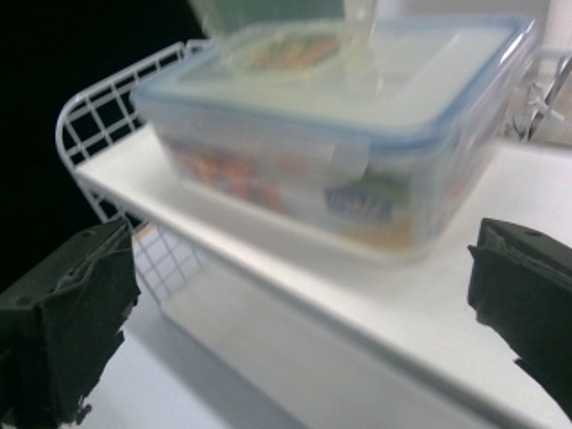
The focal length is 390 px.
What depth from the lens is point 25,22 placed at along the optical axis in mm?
969

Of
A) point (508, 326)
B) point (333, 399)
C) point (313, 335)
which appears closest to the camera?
point (508, 326)

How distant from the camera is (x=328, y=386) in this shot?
0.329m

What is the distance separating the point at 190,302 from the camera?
1.416ft

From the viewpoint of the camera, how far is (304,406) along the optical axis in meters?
0.321

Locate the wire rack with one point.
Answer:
[100,117]

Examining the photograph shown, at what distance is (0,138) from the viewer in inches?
40.40

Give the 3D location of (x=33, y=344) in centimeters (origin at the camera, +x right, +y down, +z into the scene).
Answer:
(-4.1, 2.1, 6.0)

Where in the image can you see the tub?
[285,20]

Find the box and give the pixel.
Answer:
[338,126]

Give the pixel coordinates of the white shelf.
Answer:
[429,304]

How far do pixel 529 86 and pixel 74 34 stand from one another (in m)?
1.457

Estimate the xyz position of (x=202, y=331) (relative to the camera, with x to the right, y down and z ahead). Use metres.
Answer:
(-0.087, 0.122, 0.398)

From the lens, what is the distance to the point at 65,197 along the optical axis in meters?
1.191

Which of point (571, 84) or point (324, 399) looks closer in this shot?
point (324, 399)

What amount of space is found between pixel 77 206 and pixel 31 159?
19.7 cm

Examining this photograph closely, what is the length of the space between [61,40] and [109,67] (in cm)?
14.8

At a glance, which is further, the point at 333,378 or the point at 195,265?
the point at 195,265

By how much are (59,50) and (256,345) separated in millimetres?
1082

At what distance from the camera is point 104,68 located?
3.782 feet

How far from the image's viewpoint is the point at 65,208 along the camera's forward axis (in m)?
1.199
